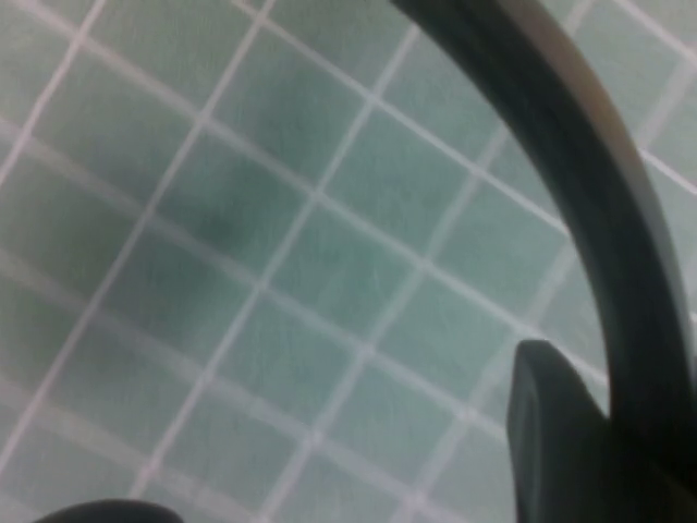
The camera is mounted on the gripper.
camera depth of the spot at (x=524, y=229)	10 inches
the spot at (x=33, y=37) distance from lens	9 inches
straight-line distance the spot at (x=33, y=37) to the spot at (x=406, y=484)	9 inches
the spot at (x=114, y=171) depth	10 inches
range to the spot at (x=425, y=408)	10 inches
